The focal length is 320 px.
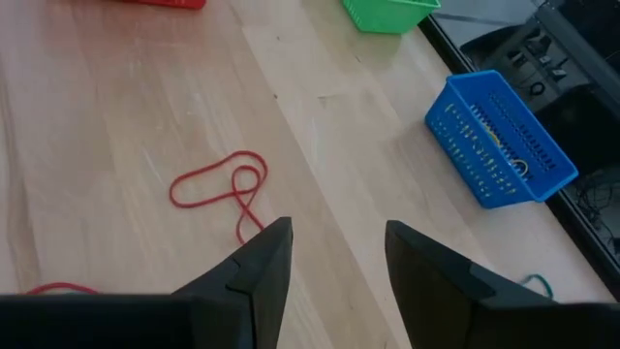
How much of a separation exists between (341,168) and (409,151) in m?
0.093

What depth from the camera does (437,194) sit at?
0.321m

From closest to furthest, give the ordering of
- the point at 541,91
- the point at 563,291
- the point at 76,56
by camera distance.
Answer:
the point at 76,56 < the point at 563,291 < the point at 541,91

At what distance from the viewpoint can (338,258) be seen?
0.241 m

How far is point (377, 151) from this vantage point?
1.034ft

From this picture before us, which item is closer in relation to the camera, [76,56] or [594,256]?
[76,56]

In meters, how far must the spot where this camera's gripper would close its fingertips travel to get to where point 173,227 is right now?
0.139

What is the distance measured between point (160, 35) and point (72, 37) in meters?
0.064

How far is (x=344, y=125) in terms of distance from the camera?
0.315 metres

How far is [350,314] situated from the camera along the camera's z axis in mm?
224

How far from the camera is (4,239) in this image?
0.166m

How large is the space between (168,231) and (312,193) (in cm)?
11.2

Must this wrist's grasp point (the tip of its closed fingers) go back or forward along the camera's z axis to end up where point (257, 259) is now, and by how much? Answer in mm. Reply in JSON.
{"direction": "back", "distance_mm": 36}

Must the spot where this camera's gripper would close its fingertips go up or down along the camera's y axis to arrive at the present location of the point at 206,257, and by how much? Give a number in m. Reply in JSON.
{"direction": "down", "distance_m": 0.034}

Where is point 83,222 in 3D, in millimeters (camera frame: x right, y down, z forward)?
(-135, 28, 185)

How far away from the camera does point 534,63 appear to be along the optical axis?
7.775ft

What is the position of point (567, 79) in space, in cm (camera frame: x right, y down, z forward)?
(180.8, -68.0, 220.1)

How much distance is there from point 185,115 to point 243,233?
0.105 metres

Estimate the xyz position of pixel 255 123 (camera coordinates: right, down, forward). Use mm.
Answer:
(-49, -45, 270)

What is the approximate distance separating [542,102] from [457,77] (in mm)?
2590

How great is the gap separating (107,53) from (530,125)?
1.432 ft

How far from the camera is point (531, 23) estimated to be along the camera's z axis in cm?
231.0

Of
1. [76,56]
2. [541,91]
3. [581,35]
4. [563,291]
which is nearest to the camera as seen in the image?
[76,56]

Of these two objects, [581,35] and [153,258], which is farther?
[581,35]

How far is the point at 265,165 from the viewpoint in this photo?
25.3cm

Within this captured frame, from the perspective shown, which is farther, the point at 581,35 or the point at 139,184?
the point at 581,35

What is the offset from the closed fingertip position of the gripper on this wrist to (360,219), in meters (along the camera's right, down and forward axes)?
(0.031, 0.018, 0.158)
